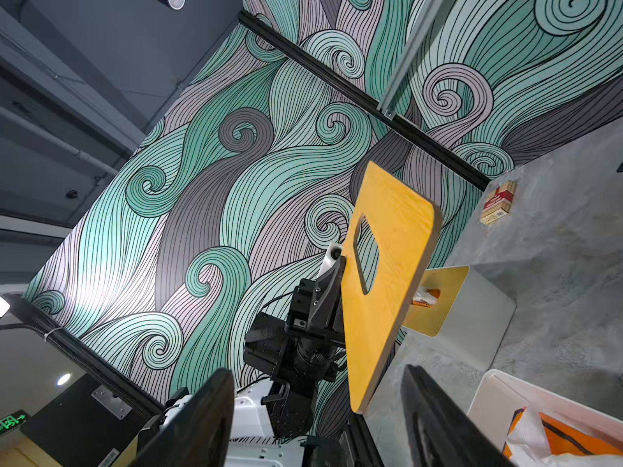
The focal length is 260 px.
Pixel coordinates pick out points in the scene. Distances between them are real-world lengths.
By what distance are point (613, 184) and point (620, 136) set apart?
0.331 ft

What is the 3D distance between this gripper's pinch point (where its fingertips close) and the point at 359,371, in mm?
78

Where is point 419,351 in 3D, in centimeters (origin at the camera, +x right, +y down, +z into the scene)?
(24.6, 24.9, 59.8)

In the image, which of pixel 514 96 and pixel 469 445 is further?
pixel 514 96

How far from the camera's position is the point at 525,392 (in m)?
0.25

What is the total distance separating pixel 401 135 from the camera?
857 mm

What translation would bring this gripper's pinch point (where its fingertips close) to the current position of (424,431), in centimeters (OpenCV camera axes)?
(3.3, 0.7, -1.5)

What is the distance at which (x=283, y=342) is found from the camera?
36.4cm

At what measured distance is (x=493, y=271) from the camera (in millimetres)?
517

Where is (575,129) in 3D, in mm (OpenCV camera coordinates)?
(532, -196, 521)

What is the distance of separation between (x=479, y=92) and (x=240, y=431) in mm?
780

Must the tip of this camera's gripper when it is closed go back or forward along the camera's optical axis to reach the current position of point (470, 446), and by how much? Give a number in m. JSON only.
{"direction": "back", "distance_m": 0.034}

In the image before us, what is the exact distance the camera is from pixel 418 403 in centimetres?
8.4

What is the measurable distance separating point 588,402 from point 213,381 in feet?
1.24

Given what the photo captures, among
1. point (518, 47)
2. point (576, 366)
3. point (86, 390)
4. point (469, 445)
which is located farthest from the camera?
point (86, 390)

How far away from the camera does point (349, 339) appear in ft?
0.66

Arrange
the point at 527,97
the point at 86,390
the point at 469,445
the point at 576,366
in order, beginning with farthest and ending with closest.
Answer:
1. the point at 86,390
2. the point at 527,97
3. the point at 576,366
4. the point at 469,445

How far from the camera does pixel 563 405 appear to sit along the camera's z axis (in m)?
0.21

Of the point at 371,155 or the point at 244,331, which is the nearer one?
the point at 244,331

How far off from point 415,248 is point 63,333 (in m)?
0.97

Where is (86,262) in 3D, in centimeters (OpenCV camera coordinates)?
(-65.6, 7.7, 76.8)

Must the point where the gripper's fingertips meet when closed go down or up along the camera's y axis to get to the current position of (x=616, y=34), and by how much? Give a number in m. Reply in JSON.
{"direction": "up", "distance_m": 0.332}

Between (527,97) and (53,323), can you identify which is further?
(53,323)

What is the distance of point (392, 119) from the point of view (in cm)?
83.7

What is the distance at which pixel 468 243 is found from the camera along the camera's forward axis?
680mm

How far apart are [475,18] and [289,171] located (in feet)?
1.79
